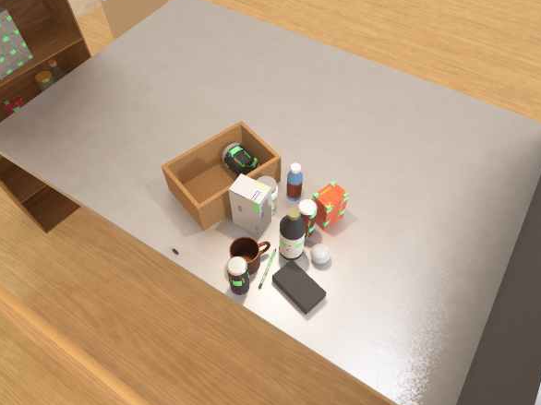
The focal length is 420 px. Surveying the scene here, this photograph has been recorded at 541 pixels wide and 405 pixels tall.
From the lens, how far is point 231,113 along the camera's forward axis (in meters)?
1.54

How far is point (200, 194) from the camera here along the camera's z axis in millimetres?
1326

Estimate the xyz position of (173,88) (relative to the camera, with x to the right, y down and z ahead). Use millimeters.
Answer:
(-379, -444, 1620)

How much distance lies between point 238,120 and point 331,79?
41.8 centimetres

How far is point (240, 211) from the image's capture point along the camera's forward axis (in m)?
1.19

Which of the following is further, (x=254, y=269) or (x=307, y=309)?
(x=254, y=269)

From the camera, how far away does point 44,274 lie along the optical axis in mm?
2113

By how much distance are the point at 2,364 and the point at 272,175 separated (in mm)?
1570

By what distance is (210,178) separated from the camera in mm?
1362

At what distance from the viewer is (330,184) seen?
3.934ft

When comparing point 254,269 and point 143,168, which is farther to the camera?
point 143,168

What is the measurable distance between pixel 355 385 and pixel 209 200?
116.0 centimetres

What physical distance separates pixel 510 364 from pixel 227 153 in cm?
91.9

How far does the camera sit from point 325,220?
120.0 cm

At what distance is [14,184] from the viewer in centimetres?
207.9

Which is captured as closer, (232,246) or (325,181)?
(232,246)

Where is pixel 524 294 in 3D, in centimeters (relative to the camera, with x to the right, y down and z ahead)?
(55.5, 20.2, 91.8)
